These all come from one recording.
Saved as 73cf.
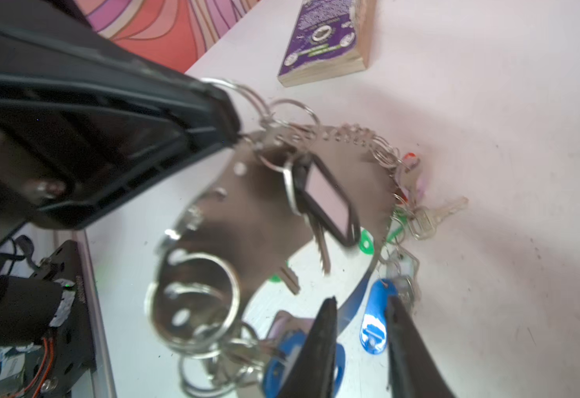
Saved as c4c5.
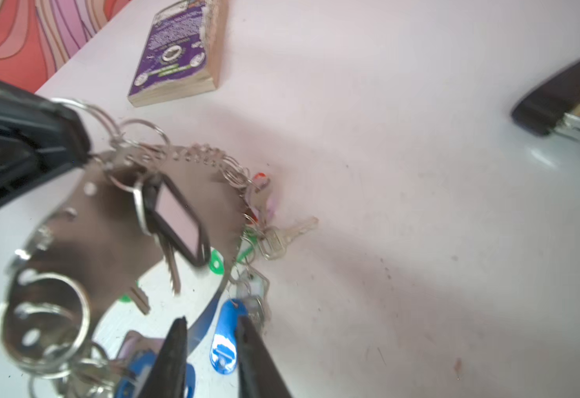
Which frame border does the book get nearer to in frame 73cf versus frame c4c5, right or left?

Right

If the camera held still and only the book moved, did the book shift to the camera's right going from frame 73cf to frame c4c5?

No

